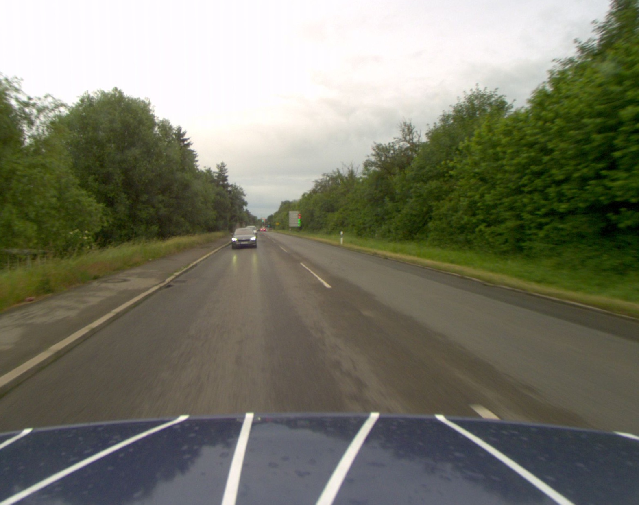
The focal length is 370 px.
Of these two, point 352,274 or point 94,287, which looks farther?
point 352,274

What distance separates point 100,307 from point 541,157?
1480 cm

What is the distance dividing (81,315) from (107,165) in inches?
750

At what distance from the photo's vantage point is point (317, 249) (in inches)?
965

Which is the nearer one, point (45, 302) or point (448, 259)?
point (45, 302)

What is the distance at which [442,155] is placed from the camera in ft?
83.6

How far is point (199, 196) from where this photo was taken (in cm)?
2881

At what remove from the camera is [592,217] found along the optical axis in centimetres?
1322

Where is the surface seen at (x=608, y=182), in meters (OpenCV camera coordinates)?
(8.00, -2.06, 12.25)

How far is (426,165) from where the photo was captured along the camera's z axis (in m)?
28.1

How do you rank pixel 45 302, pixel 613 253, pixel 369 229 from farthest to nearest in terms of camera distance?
pixel 369 229
pixel 613 253
pixel 45 302

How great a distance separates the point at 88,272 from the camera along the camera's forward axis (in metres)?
9.97

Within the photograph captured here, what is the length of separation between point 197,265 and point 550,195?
13.4 metres

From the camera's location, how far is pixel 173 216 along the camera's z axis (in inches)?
1014

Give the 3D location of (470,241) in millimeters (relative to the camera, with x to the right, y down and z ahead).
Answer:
(6935, -578, 19504)

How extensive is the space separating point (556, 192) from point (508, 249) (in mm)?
2974

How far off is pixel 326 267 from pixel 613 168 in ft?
30.3

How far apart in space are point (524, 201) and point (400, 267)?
203 inches

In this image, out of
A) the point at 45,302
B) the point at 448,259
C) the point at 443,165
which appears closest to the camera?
the point at 45,302

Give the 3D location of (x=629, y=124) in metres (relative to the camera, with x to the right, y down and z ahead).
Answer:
(7.94, -3.42, 11.31)

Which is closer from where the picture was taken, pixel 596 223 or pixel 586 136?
pixel 586 136

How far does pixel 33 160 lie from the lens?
9422 millimetres

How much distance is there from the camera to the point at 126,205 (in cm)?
2267
